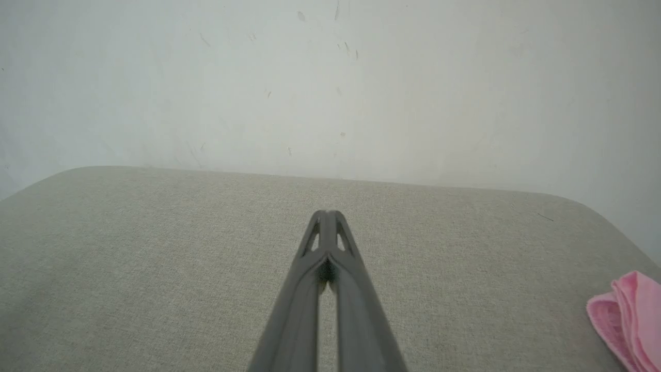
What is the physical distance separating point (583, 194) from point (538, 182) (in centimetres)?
10.0

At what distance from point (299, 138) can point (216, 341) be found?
42.9cm

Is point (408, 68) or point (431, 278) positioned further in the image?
point (408, 68)

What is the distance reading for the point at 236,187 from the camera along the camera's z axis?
43.3 cm

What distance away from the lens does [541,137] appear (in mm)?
465

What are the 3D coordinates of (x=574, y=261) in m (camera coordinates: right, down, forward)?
(0.287, 0.088, 0.285)

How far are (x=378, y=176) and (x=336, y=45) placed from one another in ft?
0.92

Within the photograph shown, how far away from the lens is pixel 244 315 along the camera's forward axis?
22.7 cm

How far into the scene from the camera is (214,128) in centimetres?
59.7

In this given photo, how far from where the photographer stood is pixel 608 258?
0.960ft

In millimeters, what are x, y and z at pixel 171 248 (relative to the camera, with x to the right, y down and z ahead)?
(-185, 74, 297)

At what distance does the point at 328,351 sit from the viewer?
0.652 ft

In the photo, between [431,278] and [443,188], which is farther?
[443,188]

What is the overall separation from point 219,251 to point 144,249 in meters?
0.09

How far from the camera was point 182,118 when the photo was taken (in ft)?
1.97

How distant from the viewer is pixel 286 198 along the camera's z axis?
0.40 metres

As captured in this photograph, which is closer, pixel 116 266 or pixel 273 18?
pixel 116 266

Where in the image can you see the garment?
(627, 320)
